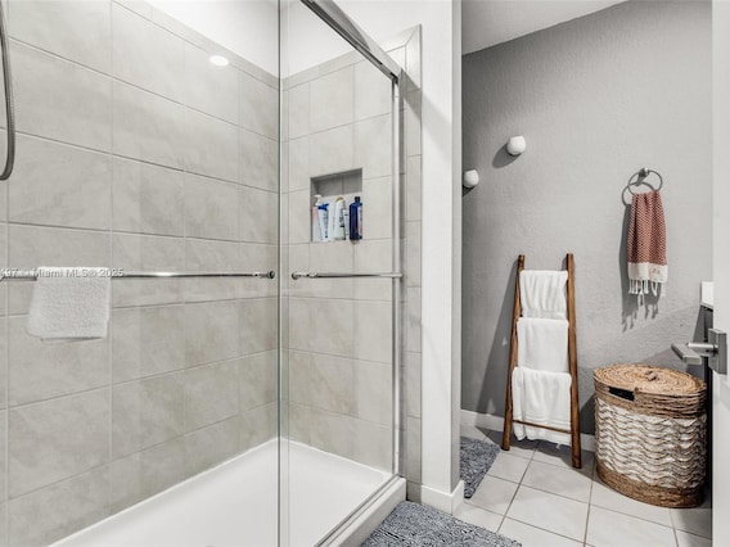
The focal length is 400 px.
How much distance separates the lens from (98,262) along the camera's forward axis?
1209 mm

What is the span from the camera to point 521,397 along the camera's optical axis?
218 centimetres

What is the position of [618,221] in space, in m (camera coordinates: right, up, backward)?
(1.36, 0.28, -2.12)

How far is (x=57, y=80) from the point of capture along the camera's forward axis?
113 centimetres

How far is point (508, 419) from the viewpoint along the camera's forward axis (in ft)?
7.28

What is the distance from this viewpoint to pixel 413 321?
1.73 meters

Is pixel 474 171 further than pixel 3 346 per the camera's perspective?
Yes

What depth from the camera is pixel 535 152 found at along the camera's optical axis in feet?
7.70

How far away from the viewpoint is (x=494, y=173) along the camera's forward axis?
2.48 m

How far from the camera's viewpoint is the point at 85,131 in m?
1.19

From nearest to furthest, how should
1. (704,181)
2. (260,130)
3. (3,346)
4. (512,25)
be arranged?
1. (3,346)
2. (260,130)
3. (704,181)
4. (512,25)

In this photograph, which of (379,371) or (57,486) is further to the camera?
(379,371)

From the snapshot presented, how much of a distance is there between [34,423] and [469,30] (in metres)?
2.71

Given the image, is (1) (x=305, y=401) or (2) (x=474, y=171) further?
(2) (x=474, y=171)

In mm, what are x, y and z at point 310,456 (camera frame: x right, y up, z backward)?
(-185, -624, -1367)

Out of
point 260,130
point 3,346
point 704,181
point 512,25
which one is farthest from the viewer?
point 512,25

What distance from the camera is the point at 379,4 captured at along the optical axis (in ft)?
5.85

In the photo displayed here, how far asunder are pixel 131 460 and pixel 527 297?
6.59 feet

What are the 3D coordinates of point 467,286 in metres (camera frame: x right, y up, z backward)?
(0.66, -0.09, -2.58)

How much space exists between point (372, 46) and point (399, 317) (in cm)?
110

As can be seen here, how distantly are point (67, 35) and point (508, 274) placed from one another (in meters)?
2.25

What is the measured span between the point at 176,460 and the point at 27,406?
50 centimetres

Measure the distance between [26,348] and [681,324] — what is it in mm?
2665
